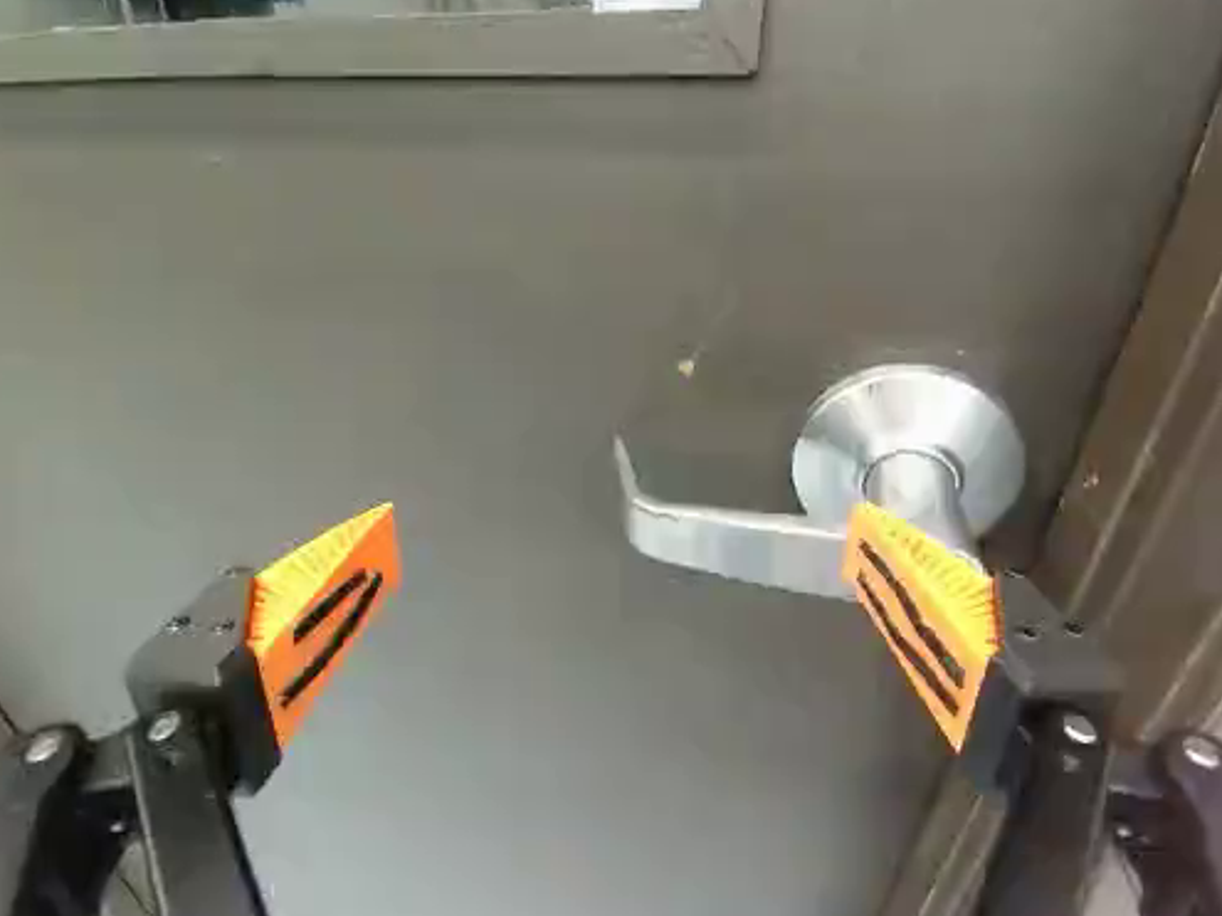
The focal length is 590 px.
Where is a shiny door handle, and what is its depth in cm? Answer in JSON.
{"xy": [912, 440], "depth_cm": 23.3}
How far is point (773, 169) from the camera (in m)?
0.22
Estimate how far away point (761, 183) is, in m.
0.22
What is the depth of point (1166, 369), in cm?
18.6
